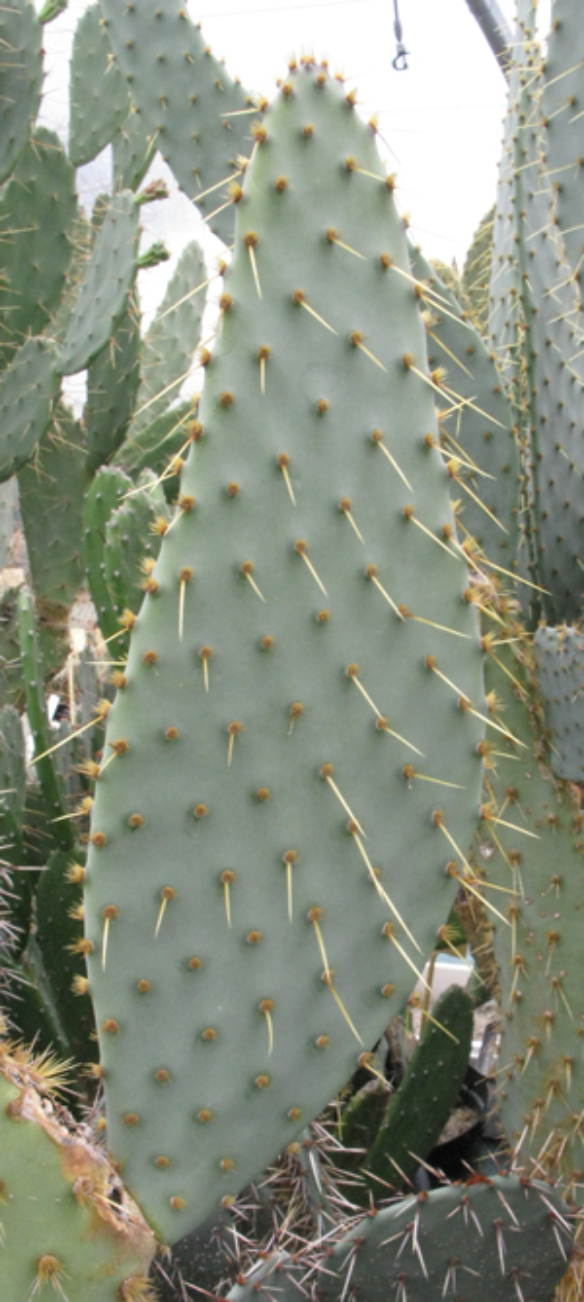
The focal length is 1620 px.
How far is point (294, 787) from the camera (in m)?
0.57
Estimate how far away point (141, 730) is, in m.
0.55
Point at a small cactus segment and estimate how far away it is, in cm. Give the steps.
Pixel: (291, 697)
Edges: (183, 1232), (349, 94)
Span in pixels = √((349 − 183)² + (1232 − 94)²) = 1150 px
Actual span ≈ 40.0 cm
Distance = focal length × actual span ÷ span in pixels = 1620 × 40.0 ÷ 1150 = 56.3 cm
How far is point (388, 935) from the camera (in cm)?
58.7
